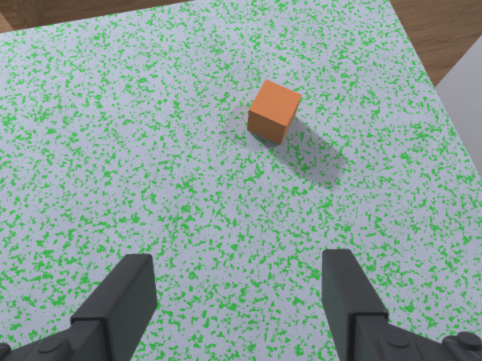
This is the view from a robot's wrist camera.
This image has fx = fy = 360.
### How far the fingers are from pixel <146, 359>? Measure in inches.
Around 8.4 inches.

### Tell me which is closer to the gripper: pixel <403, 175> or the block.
The block.

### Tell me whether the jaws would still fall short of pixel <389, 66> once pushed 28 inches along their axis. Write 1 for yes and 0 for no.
0

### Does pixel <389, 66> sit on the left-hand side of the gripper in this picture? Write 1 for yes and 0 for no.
0

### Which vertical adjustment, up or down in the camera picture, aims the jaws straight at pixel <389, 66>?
Up.

